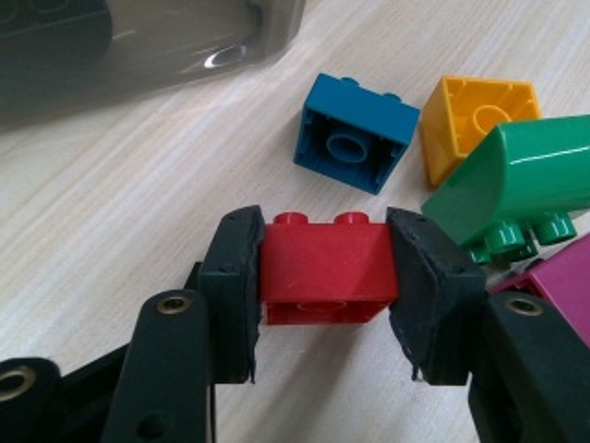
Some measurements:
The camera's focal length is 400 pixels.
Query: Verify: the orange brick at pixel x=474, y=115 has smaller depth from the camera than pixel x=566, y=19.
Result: yep
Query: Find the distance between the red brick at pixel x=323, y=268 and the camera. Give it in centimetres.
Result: 8.8 centimeters
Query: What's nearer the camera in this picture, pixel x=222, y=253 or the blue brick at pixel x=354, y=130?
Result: pixel x=222, y=253
